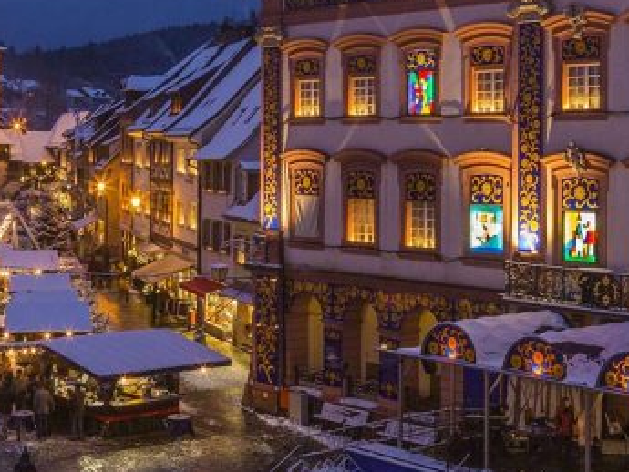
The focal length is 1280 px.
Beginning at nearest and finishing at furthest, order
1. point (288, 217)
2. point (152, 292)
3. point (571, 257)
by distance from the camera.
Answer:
point (571, 257), point (288, 217), point (152, 292)

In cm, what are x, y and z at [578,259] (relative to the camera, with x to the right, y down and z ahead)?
(597, 52, 2945)

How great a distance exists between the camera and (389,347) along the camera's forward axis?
34.3m

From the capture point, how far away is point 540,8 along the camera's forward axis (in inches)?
1163

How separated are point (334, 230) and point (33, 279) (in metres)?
15.6

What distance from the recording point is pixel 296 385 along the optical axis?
3630 centimetres

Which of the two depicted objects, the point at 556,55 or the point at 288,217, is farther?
the point at 288,217

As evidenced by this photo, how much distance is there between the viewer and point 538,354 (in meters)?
24.7

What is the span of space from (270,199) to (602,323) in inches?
469

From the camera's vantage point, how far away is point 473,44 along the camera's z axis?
31.6 metres

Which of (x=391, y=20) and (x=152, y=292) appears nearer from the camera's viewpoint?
(x=391, y=20)

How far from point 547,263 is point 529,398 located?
317 cm

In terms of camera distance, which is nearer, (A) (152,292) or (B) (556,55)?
(B) (556,55)

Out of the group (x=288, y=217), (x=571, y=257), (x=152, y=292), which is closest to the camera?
(x=571, y=257)

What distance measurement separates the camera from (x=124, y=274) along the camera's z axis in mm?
64086

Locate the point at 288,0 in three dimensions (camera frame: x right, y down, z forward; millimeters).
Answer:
(-729, -6639, 35810)

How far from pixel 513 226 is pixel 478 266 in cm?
153

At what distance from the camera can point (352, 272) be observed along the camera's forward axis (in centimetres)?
3486

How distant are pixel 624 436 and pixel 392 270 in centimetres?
788

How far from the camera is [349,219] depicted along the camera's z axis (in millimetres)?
35099

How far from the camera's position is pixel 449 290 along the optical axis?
32.4 meters

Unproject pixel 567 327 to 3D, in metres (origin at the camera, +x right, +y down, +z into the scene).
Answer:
(5.52, 1.98, 28.49)

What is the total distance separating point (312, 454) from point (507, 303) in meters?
5.77
